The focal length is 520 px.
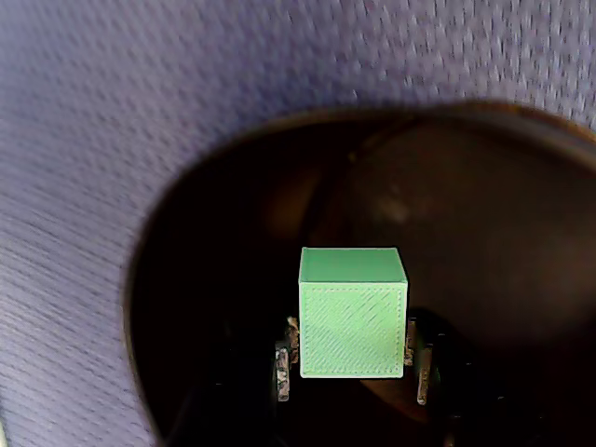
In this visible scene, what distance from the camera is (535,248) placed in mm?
176

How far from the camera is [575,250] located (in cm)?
17.1

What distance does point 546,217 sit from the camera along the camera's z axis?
0.171m

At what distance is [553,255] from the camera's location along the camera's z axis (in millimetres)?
174

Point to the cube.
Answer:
[353, 312]

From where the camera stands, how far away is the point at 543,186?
6.57 inches

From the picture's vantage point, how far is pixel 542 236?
0.174 m
